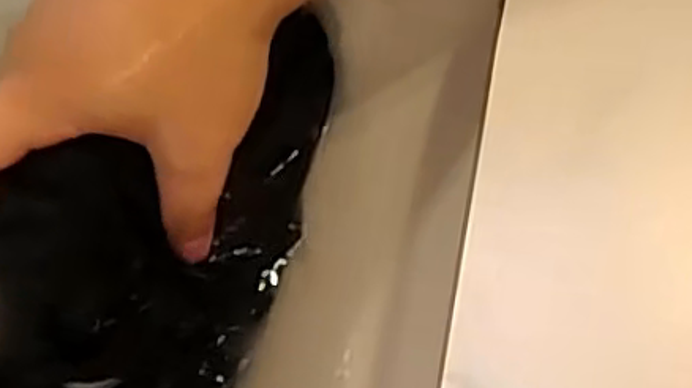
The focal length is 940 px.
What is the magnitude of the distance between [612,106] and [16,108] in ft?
0.652

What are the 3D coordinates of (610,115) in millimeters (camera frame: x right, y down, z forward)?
(89, -26, 316)

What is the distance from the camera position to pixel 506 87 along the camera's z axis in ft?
1.046

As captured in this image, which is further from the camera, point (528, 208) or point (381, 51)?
point (381, 51)

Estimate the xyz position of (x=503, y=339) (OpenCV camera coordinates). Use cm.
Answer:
(4.9, 4.5, 29.2)

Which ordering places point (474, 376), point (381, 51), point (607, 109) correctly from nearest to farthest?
point (474, 376), point (607, 109), point (381, 51)

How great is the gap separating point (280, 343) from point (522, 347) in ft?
0.426

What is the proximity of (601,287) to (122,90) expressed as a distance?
16.7cm

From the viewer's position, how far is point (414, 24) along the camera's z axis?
380 mm

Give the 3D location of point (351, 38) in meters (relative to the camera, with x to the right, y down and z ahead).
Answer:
(0.002, -0.065, 0.394)

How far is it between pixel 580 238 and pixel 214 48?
0.134m

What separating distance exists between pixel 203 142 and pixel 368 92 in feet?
0.318

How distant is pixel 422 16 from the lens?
1.235 ft

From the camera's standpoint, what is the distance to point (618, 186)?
12.15 inches

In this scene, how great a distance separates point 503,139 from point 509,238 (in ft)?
0.114

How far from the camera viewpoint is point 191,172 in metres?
0.328

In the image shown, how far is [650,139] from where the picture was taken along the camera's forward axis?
31.2 cm

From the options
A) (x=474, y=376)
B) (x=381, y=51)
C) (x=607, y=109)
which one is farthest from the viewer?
(x=381, y=51)

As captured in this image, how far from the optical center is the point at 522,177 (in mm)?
311

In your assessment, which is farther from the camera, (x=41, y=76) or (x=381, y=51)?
(x=381, y=51)

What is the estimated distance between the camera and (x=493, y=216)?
30.5 cm

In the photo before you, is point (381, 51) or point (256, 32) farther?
point (381, 51)

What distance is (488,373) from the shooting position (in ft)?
0.945
